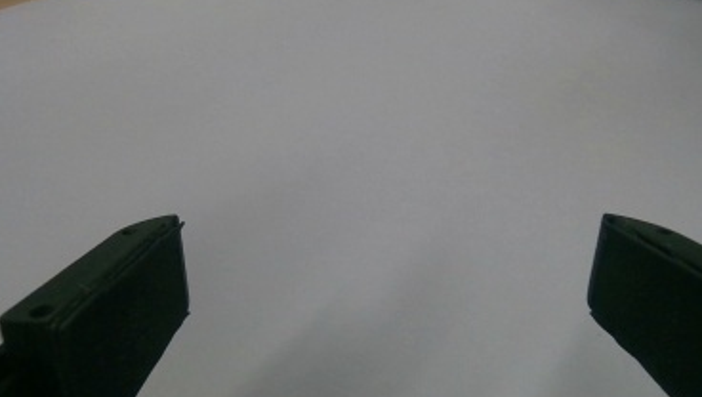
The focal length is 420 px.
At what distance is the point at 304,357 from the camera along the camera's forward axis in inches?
5.39

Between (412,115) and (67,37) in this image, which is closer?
(412,115)

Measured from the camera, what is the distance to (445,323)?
0.146 meters

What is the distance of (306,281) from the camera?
0.512 ft

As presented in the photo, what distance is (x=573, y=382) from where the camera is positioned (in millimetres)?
134

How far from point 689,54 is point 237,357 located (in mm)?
319

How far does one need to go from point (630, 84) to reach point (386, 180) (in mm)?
167

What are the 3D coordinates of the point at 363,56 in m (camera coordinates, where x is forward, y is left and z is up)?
(0.258, -0.008, 0.088)

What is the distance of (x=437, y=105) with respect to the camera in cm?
22.7

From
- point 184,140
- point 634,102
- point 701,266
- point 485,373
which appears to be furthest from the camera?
point 634,102

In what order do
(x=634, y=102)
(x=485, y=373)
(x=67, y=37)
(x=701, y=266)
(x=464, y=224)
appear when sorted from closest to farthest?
(x=701, y=266) → (x=485, y=373) → (x=464, y=224) → (x=634, y=102) → (x=67, y=37)

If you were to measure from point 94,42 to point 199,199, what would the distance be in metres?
0.164

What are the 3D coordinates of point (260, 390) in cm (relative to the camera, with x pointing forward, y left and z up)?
(13.0, 2.9, -6.1)

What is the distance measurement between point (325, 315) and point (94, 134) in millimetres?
154

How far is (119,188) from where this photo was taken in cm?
18.4

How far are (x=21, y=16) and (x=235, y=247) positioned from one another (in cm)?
26.2

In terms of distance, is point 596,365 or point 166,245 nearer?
point 166,245

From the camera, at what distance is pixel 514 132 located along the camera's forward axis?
0.214 meters

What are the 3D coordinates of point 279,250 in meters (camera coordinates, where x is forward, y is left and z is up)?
(0.165, 0.029, -0.021)

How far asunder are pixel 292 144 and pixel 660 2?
30.6 cm

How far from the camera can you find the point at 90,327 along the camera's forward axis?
6.0 cm

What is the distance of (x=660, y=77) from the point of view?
249 millimetres

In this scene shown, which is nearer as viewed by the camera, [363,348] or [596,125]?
[363,348]
